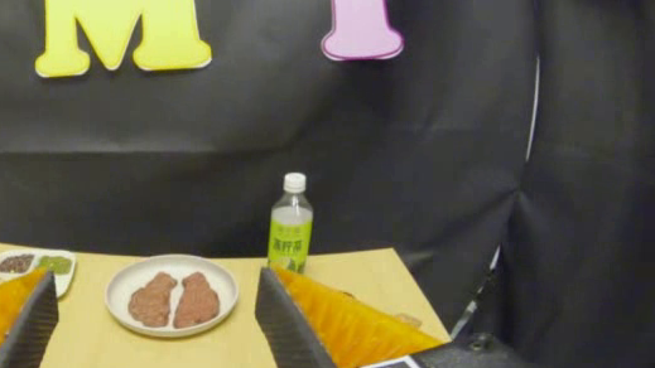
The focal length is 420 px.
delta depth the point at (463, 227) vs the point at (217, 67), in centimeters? 29.2 centimeters
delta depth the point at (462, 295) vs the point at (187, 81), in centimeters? 39.8 centimeters
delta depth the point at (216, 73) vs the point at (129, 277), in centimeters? 11.8 centimeters
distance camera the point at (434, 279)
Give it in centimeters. 103.2 centimeters
